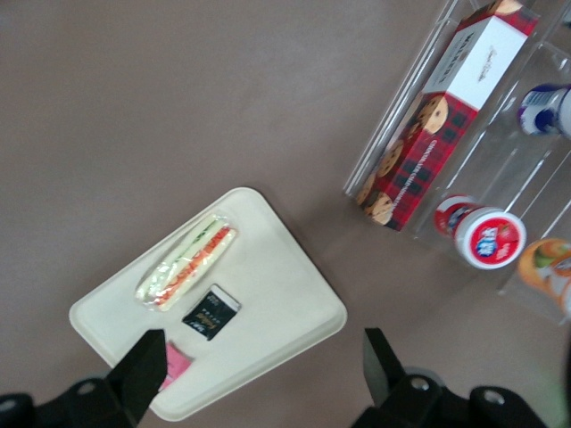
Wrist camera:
Question: Is my end effector aligned on the tray at <292, 309> inside 2 inches?
Answer: No.

Question: How far does the hand need to go straight ahead to be even with the tray at <292, 309>?
Answer: 13.9 inches.

